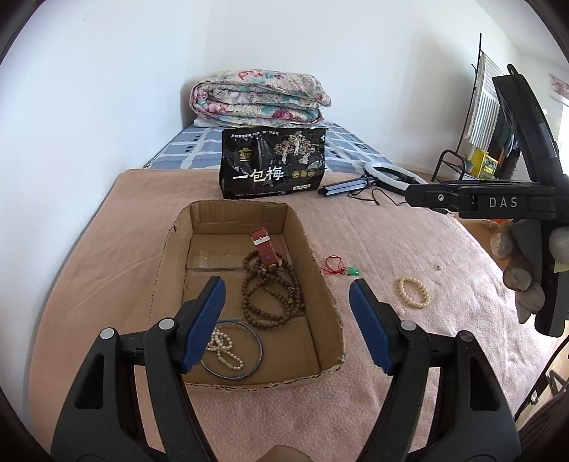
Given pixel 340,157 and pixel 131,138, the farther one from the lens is pixel 340,157.
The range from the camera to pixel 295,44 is 1160 millimetres.
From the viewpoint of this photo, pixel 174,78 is 725 millimetres away.
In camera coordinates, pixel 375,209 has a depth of 499 millimetres.
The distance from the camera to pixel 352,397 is 173 millimetres.
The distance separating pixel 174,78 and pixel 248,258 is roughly 922 millimetres.
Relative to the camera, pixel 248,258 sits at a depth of 310 millimetres.
